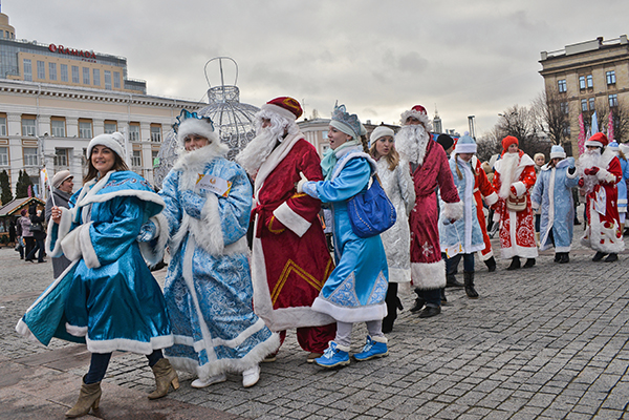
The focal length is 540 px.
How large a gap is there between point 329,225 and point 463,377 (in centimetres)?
701

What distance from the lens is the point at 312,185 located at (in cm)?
392

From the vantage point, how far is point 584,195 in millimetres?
8859

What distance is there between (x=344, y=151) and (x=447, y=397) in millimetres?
1914

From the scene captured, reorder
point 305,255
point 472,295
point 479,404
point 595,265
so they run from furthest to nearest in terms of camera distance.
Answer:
point 595,265 → point 472,295 → point 305,255 → point 479,404

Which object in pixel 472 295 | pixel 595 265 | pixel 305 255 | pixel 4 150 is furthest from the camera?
pixel 4 150

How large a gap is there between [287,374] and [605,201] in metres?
6.82

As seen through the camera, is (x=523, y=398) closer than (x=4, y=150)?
Yes

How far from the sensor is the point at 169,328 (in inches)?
140

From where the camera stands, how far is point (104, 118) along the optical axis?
55.9 meters

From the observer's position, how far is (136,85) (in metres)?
72.2

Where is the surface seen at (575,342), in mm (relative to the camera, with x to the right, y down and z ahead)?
(1967, 1002, 4059)

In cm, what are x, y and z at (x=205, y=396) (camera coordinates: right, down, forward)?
(-71, 122, 352)

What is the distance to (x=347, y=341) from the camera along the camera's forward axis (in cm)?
387

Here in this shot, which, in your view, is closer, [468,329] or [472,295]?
[468,329]

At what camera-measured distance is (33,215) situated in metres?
15.6

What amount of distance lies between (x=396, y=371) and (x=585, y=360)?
4.13ft

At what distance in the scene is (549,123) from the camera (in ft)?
132

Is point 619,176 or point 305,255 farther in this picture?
point 619,176

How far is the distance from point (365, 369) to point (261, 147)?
1.83 meters

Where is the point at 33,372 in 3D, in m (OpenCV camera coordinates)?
(-2.29, 1.32, 4.37)

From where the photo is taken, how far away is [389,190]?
16.4 ft

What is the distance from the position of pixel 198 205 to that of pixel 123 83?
68.2 meters
